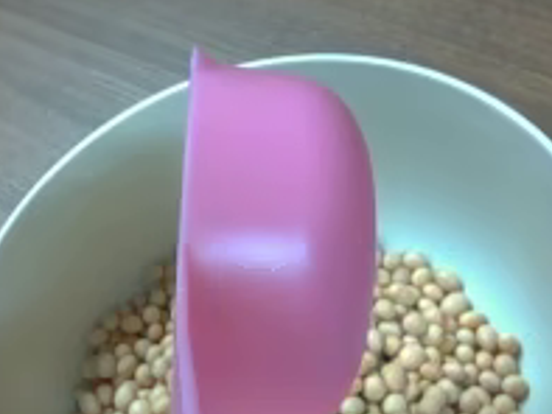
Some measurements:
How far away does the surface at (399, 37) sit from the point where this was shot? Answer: 39.9 centimetres
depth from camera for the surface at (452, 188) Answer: 25.9 centimetres
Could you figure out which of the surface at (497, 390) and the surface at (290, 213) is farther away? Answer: The surface at (497, 390)
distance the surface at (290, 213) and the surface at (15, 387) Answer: 16.8 centimetres
